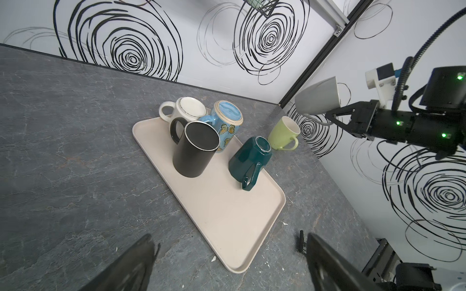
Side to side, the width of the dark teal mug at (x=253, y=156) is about 7 cm.
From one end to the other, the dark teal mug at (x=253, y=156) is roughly 13 cm.
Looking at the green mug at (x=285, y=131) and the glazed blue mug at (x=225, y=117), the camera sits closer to the glazed blue mug.
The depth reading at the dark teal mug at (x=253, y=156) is 39 cm.
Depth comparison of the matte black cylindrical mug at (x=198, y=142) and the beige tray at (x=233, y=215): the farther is the beige tray.
